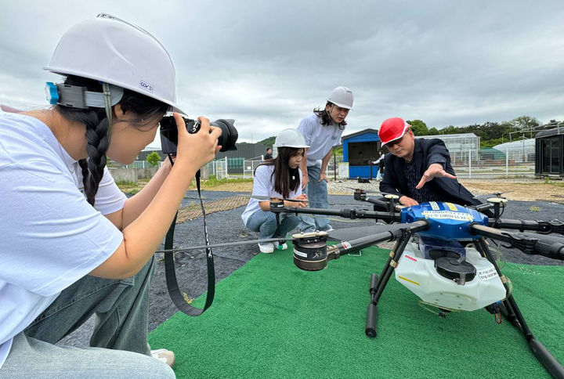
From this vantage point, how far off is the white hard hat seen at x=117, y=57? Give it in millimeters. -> 688 mm
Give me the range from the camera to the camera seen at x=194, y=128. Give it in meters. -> 0.809 m
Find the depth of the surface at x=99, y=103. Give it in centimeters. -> 68.0 cm
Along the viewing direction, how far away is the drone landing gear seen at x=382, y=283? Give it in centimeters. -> 130.7 cm
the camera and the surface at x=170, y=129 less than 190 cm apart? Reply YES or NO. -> YES
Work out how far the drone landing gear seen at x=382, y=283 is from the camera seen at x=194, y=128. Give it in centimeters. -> 96.0 cm
